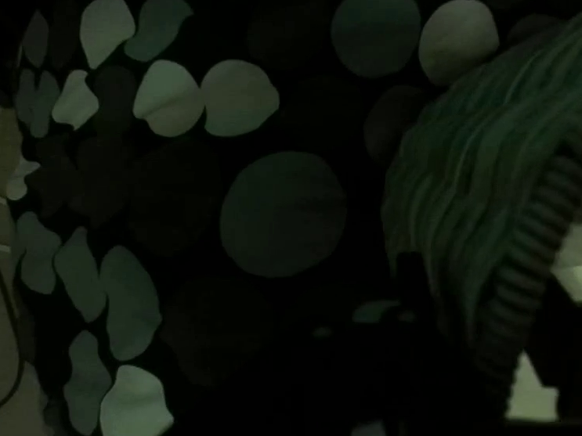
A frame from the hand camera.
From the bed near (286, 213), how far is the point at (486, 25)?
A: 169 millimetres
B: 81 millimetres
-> A
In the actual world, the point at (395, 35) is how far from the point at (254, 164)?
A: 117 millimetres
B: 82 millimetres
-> A
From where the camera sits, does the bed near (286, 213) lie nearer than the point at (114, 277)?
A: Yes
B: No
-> A
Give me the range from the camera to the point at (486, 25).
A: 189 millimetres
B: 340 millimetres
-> B
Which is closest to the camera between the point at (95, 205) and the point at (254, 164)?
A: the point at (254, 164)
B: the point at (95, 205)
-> A
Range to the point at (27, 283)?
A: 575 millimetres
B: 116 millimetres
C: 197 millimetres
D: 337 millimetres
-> A
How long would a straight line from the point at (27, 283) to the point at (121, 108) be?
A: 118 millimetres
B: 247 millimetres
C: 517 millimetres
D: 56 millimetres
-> B
